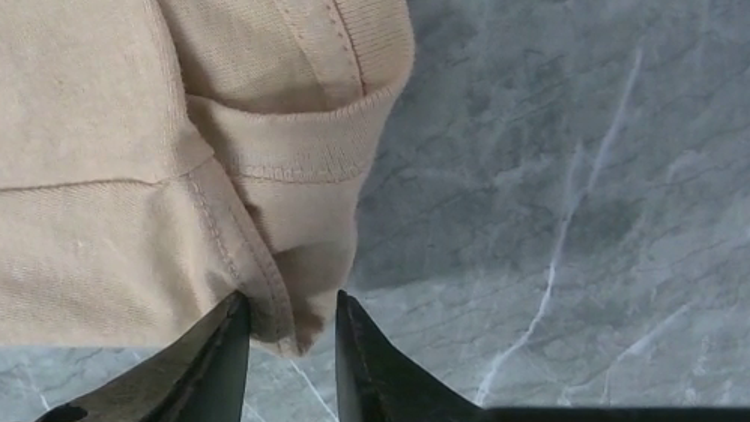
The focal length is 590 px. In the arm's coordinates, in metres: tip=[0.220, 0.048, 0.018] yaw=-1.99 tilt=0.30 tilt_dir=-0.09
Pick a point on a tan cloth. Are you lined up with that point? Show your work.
Tan cloth: pixel (107, 93)
Spot straight below the gripper: (291, 300)
Offset right in the image ~ -0.040 m
Offset up in the image ~ 0.052 m
Image right, in the arm's axes = (cos(yaw), sin(yaw)) = (cos(-1.99), sin(-1.99)) = (-0.407, -0.913)
Image up, in the arm's axes = (-sin(yaw), cos(yaw)) = (0.913, -0.407)
Move = offset right * image right + offset up * image up = -0.040 * (-0.407, -0.913) + 0.052 * (0.913, -0.407) = (0.064, 0.015) m
Target = tip + move = (0.220, 0.048) + (0.064, 0.015) = (0.284, 0.063) m
Distance to move = sqrt(0.064**2 + 0.015**2) = 0.066 m
Lined up (within 0.02 m)? 0.066 >= 0.02, so no
